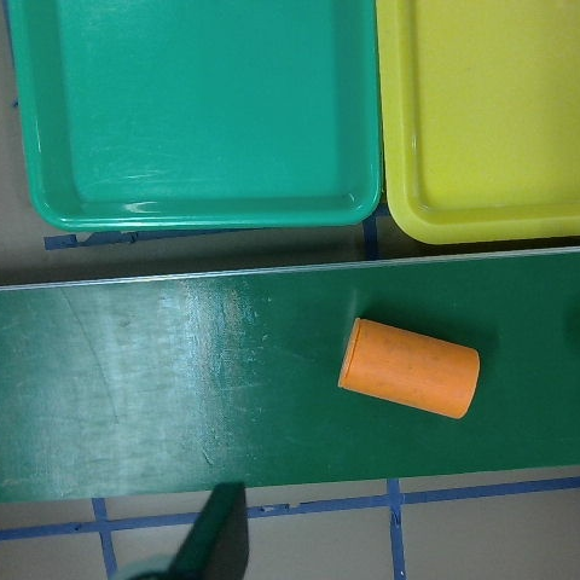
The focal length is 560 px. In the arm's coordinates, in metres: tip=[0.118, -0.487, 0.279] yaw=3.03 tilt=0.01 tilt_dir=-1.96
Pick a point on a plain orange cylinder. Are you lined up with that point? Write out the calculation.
Plain orange cylinder: pixel (402, 367)
Going straight down, the gripper lands at: (391, 352)
Error right in the image ≈ 0.007 m
Error up in the image ≈ -0.010 m
Image right, in the arm's axes = (cos(yaw), sin(yaw)) = (cos(3.03), sin(3.03)) = (-0.994, 0.111)
Image up, in the arm's axes = (-sin(yaw), cos(yaw)) = (-0.111, -0.994)
Move = error right × image right + error up × image up = 0.007 × (-0.994, 0.111) + (-0.010) × (-0.111, -0.994) = (-0.006, 0.011) m
Goal = tip + move = (0.118, -0.487) + (-0.006, 0.011) = (0.112, -0.476) m
Length of the move = √((-0.006)² + 0.011²) = 0.013 m
Lined up (within 0.02 m)? 0.013 < 0.02, so yes
